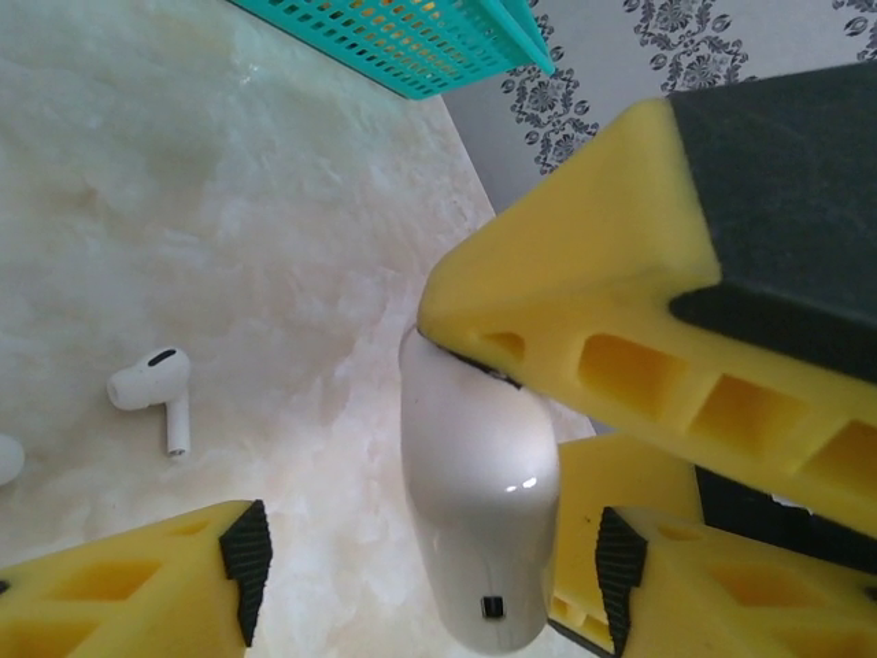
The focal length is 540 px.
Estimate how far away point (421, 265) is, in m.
0.342
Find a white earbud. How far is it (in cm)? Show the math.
Position in the image: (156, 380)
Endpoints: (113, 402), (188, 402)
Span in the image = 188 − 113 = 75 px
Physical span ≈ 2.1 cm
Distance = focal length × physical span / span in the image = 540 × 2.1 / 75 = 15.1 cm
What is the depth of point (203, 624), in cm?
7.0
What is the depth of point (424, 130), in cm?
43.2
